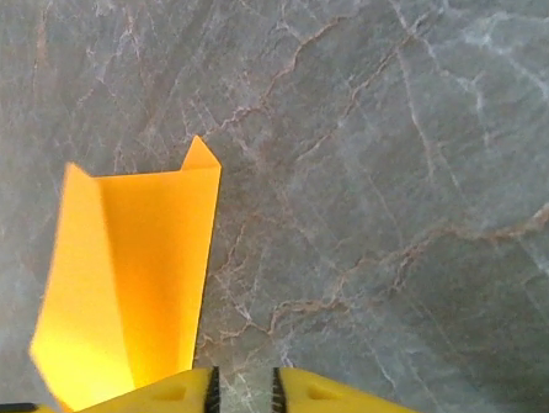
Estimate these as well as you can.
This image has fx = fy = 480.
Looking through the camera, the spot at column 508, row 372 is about 0.091 m away.
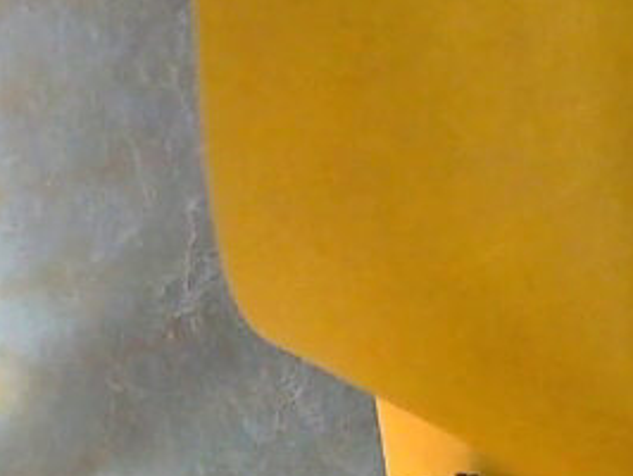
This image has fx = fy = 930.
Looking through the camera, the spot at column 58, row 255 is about 0.287 m away.
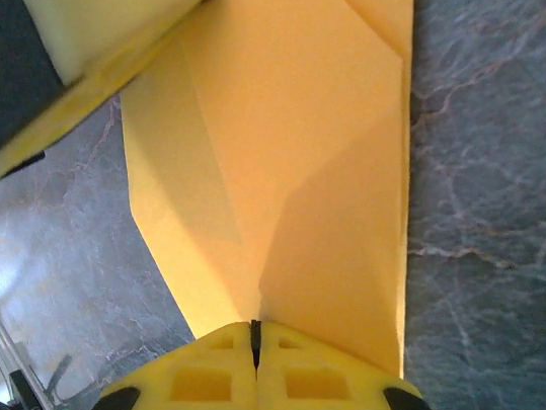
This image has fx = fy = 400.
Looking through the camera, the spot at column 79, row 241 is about 0.181 m away.
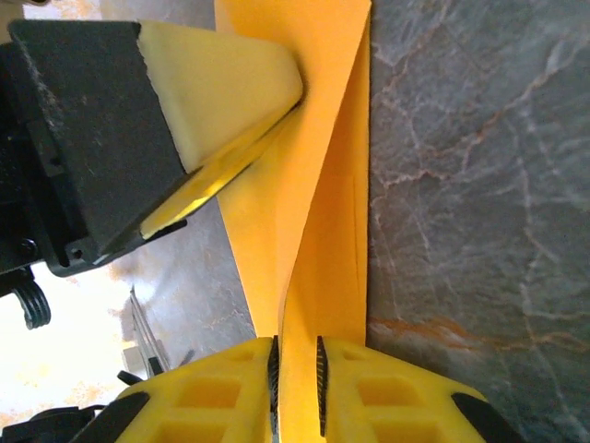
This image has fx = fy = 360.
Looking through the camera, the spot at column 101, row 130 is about 0.086 m away.
